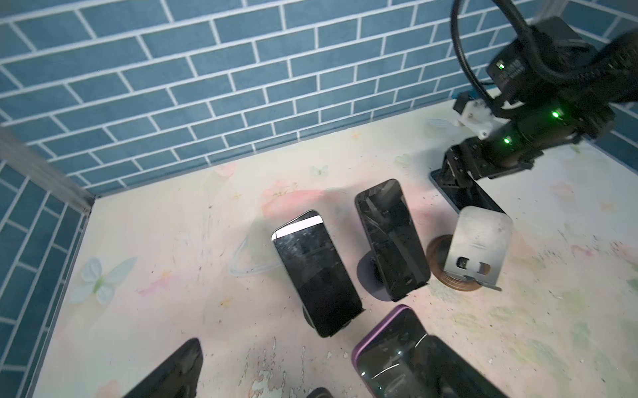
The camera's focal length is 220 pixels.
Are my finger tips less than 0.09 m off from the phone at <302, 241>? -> No.
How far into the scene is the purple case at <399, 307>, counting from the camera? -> Roughly 0.202 m.
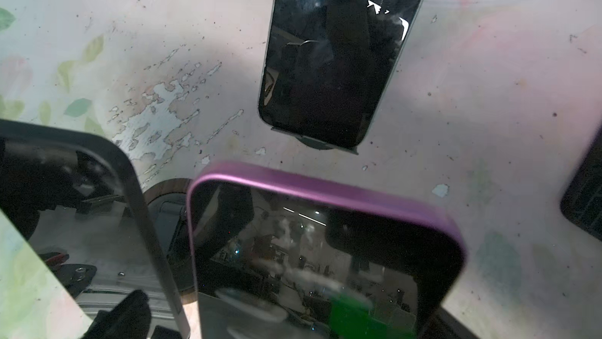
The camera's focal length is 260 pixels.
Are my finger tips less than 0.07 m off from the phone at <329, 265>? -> Yes.
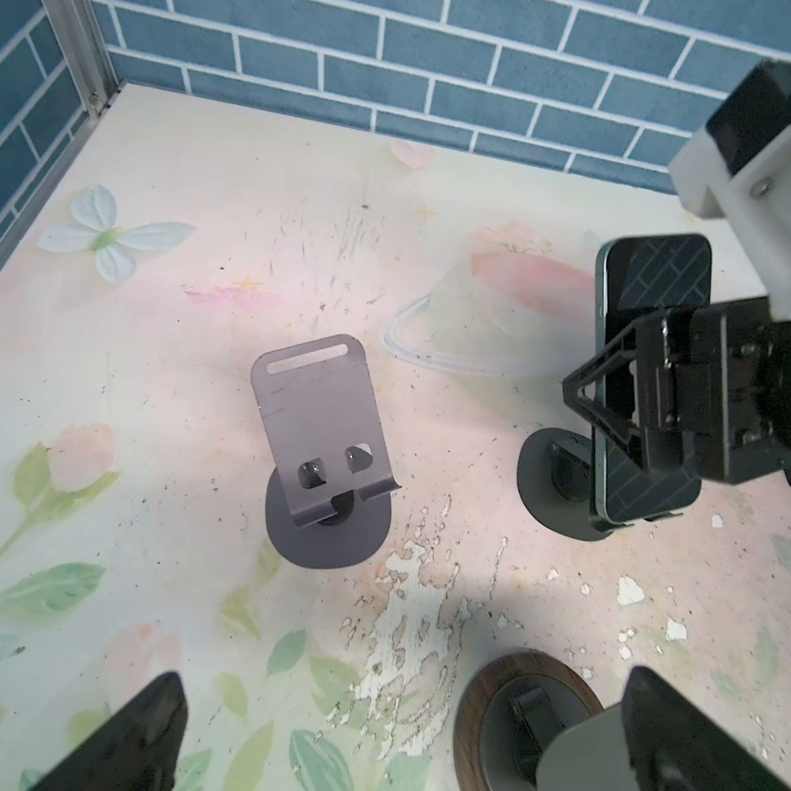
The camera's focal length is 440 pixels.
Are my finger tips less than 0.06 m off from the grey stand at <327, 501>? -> No.
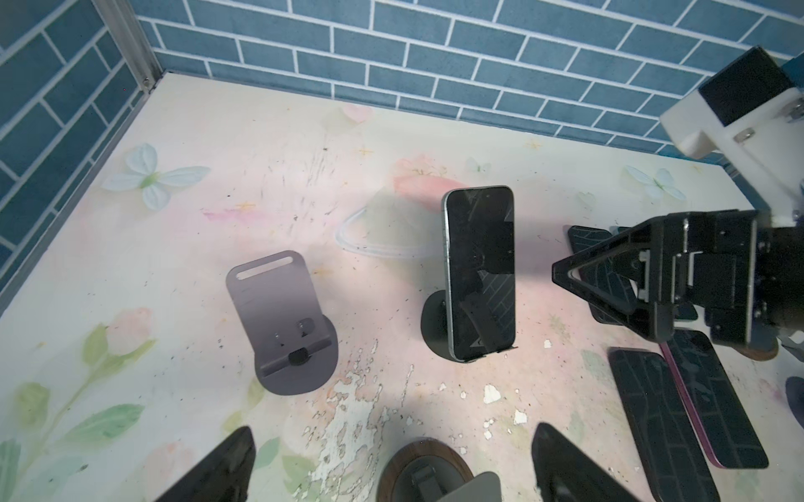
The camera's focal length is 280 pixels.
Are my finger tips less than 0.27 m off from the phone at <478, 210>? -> Yes.
